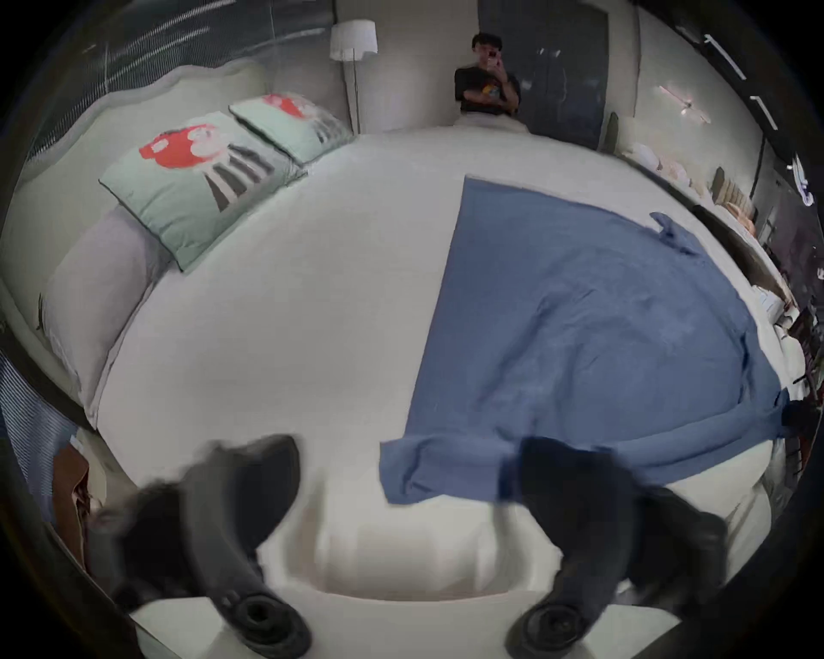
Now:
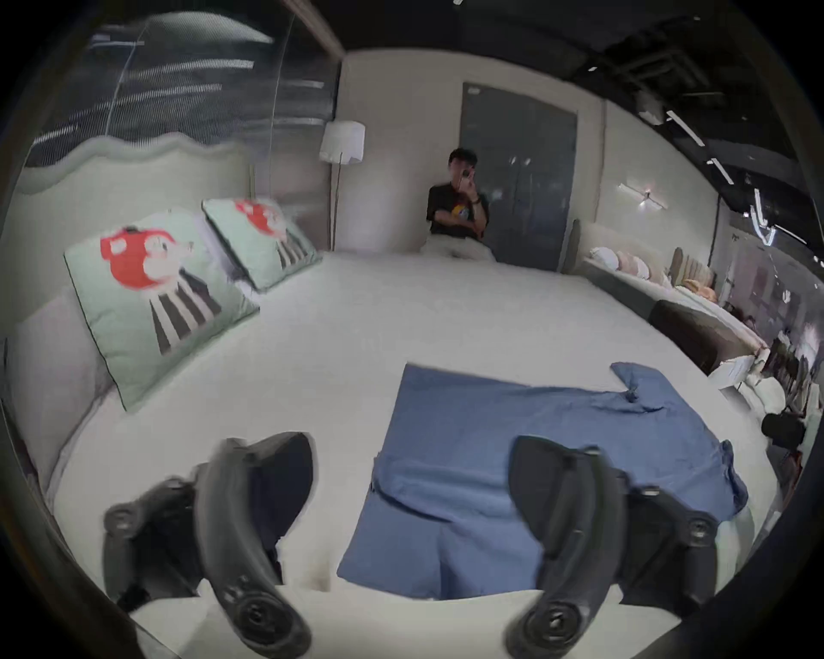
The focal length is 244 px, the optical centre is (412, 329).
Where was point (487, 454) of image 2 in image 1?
[551, 231]
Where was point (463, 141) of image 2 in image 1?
[484, 27]
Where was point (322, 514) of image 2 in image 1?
[410, 266]
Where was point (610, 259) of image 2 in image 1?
[649, 157]
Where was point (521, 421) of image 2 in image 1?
[575, 219]
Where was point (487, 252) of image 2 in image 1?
[522, 126]
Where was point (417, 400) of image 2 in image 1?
[480, 198]
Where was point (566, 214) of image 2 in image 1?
[602, 108]
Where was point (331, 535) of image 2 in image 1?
[422, 279]
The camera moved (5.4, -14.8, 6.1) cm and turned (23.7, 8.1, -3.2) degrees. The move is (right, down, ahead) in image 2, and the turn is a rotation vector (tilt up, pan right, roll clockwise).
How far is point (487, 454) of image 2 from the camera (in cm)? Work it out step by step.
In image 1: (551, 231)
Lens distortion: too large to triangulate
Depth by eye ≈ 26.5 cm
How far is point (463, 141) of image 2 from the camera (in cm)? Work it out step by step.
In image 1: (484, 27)
Lens distortion: too large to triangulate
Depth by eye ≈ 208.1 cm
